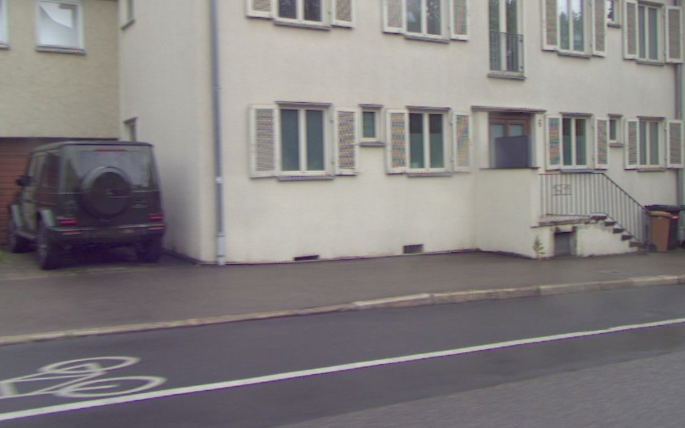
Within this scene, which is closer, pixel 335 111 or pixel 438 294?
pixel 438 294

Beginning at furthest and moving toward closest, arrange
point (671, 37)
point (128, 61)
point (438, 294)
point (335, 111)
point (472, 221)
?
point (671, 37) → point (472, 221) → point (128, 61) → point (335, 111) → point (438, 294)

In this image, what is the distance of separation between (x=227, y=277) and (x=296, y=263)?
4.51ft

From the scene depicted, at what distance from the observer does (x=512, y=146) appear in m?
13.6

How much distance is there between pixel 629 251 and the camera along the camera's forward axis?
14156 millimetres

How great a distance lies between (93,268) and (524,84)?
10.2 metres

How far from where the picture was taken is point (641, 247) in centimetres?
1497

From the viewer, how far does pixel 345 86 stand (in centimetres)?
1224

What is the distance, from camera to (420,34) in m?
13.3

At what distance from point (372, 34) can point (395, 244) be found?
397cm

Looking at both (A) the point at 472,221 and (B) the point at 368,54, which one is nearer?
(B) the point at 368,54

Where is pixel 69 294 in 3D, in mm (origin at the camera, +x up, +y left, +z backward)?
(-1163, 4071, -9397)

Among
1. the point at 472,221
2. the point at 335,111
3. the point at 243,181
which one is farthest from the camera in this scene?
the point at 472,221

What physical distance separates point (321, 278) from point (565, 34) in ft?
28.0

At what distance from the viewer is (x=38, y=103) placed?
13.1 m

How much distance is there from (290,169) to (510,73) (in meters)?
6.10

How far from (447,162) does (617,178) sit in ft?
18.9

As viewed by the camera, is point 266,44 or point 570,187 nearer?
point 266,44

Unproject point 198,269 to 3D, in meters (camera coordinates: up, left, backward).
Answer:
(-0.90, 2.41, -10.76)

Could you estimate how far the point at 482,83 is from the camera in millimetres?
14333

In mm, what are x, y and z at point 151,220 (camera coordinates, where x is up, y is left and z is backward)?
(-106, 3073, -10260)

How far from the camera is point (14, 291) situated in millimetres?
7291

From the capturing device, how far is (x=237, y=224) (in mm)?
11060
